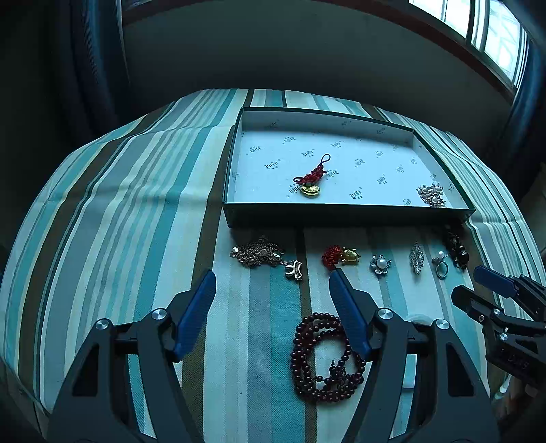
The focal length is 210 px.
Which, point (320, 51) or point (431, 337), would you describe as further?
point (320, 51)

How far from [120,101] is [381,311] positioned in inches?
35.73

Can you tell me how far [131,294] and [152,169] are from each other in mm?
175

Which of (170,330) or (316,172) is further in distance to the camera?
(316,172)

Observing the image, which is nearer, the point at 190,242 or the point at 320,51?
the point at 190,242

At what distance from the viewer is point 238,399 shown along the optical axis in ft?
0.358

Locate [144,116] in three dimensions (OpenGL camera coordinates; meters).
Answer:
(-0.338, 0.276, -0.427)

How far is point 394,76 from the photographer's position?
1.914 feet

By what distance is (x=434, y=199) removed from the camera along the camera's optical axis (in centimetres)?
23.3

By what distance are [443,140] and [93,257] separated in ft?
2.730

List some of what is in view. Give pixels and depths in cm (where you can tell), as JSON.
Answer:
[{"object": "striped cloth", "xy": [119, 222], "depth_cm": 19.5}, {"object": "shallow green tray", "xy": [341, 213], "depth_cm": 18.5}, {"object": "bronze chain", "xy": [259, 256]}, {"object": "pearl cluster brooch", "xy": [432, 194], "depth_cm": 23.7}, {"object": "pearl flower", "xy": [381, 264], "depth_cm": 17.6}, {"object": "dark red bead bracelet", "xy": [324, 358]}]

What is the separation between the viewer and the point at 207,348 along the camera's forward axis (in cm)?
13.2

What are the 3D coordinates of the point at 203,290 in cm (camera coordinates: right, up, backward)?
(-3.5, -3.5, -9.8)

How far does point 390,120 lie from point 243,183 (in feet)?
1.570

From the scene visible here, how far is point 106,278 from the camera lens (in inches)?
6.07

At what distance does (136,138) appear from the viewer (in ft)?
1.002

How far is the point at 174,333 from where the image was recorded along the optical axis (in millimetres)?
68

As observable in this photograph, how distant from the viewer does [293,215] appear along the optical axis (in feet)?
0.605
